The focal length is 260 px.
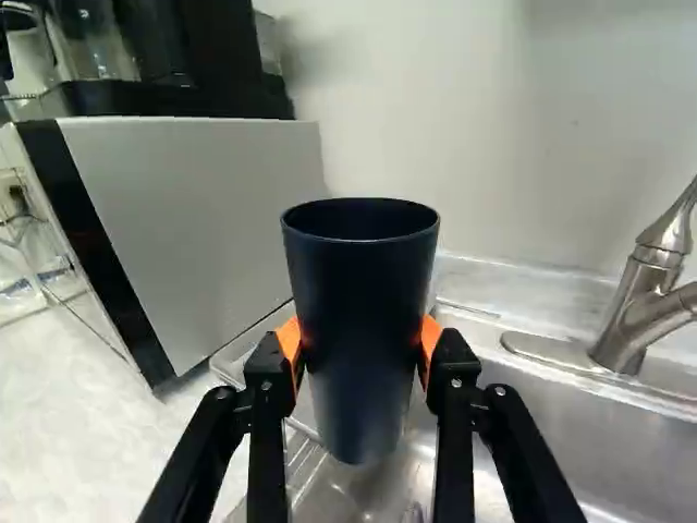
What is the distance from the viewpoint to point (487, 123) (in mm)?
394

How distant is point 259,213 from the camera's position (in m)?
0.39

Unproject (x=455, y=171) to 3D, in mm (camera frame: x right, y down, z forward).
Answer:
(166, -170, 443)

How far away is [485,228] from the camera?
45.6 centimetres

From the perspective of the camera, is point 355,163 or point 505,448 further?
point 355,163

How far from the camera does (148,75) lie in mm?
316

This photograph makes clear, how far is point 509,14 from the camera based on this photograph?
1.090 ft

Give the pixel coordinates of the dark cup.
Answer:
(359, 263)

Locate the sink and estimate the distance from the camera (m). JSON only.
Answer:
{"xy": [610, 459], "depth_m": 0.332}

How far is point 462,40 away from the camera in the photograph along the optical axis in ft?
1.21

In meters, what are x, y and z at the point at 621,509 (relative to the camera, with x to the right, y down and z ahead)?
(0.359, 0.324, 0.334)

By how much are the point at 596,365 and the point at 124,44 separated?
2.445 feet

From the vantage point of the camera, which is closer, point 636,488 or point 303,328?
point 303,328

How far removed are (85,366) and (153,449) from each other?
0.775ft

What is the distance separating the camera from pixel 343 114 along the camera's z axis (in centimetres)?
50.2

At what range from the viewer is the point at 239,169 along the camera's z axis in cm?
34.5

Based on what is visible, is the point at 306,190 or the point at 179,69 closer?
the point at 179,69

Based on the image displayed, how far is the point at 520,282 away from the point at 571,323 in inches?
3.86

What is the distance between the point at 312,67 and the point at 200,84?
0.863 feet
